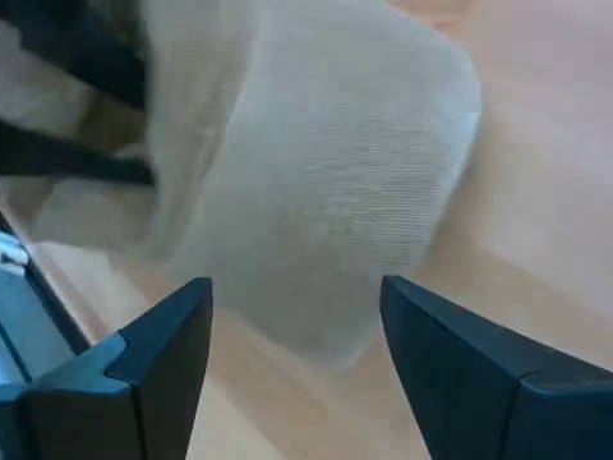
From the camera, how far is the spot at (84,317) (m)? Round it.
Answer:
Roughly 0.27 m.
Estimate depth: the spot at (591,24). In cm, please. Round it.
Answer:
Roughly 12 cm.
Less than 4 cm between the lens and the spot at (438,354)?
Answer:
No.
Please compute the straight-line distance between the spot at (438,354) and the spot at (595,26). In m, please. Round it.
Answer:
Roughly 0.11 m.
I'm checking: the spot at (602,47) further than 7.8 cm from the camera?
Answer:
Yes.
